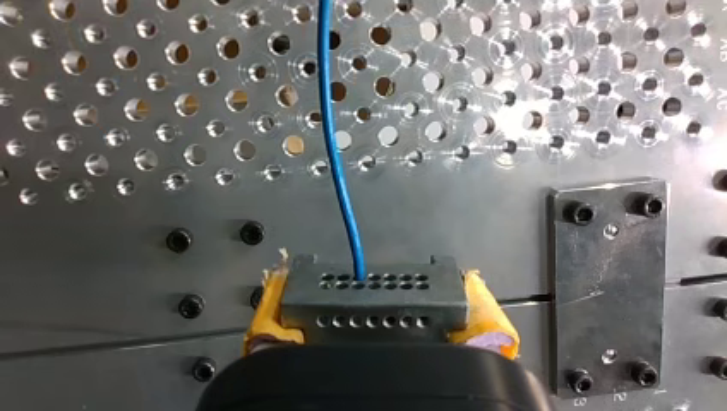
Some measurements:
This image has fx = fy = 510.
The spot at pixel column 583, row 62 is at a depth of 213 mm.
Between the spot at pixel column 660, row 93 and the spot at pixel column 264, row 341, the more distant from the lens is the spot at pixel column 660, row 93.
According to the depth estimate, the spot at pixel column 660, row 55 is 214 mm from the camera.
